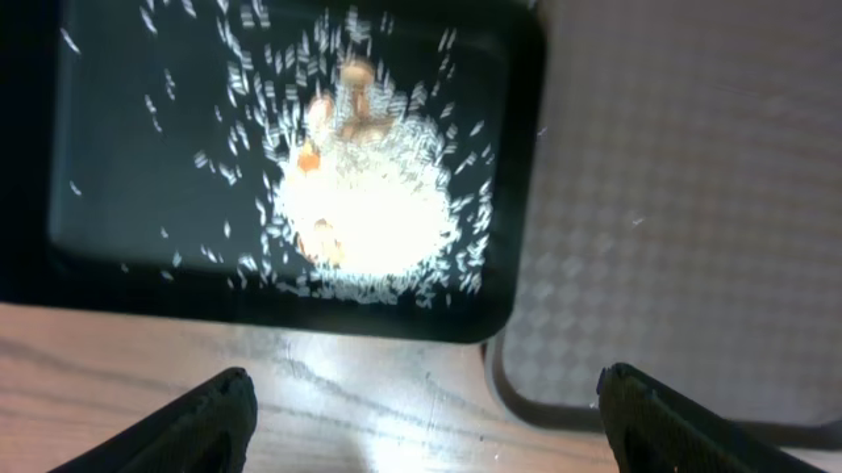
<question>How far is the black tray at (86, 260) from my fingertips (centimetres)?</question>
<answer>24.3 centimetres.</answer>
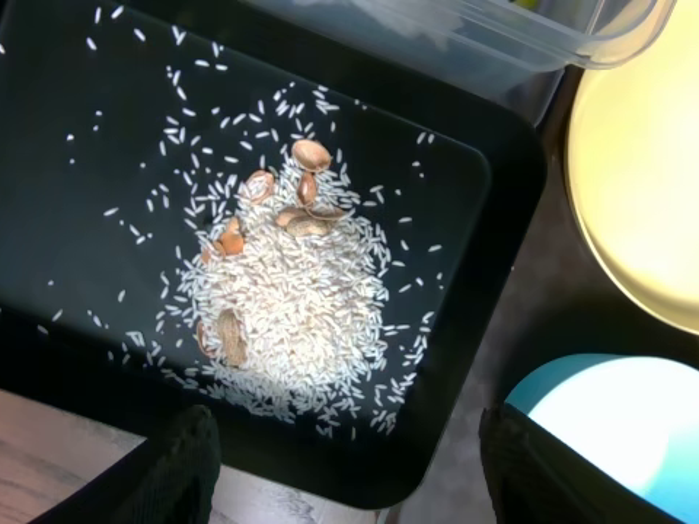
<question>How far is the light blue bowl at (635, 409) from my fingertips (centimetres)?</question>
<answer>22.3 centimetres.</answer>
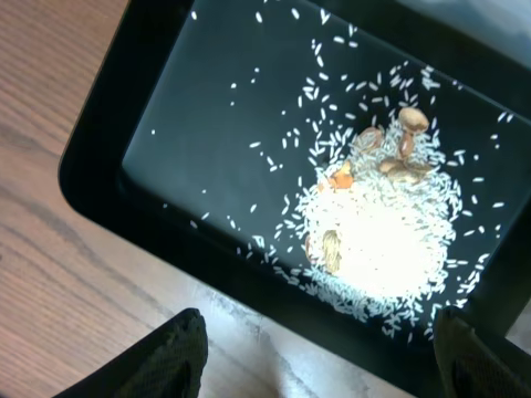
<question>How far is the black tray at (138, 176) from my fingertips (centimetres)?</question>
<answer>20.0 centimetres.</answer>
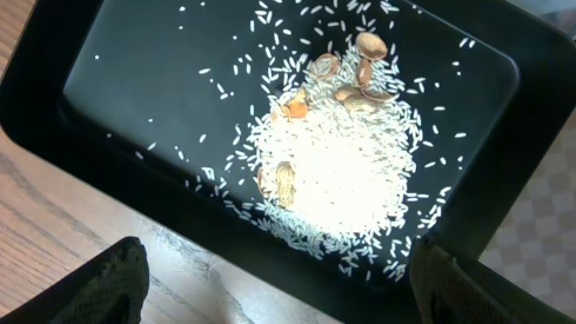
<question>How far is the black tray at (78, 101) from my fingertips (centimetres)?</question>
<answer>20.3 centimetres.</answer>
